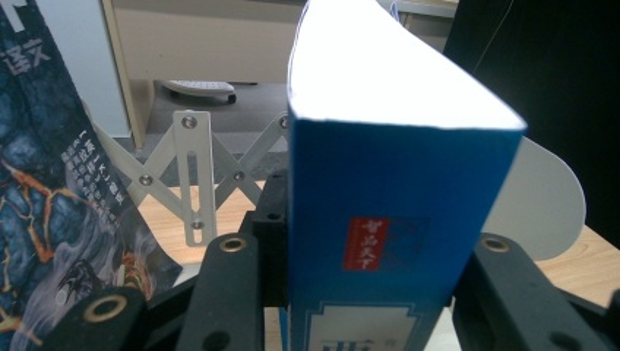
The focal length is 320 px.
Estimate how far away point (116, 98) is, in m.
1.28
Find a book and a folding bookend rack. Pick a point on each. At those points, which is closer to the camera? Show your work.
Book: pixel (405, 135), depth ≈ 4.8 cm
Folding bookend rack: pixel (190, 142), depth ≈ 22.7 cm
Comparison: 4.8 < 22.7
Closer: book
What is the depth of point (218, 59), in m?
1.31
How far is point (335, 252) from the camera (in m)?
0.06
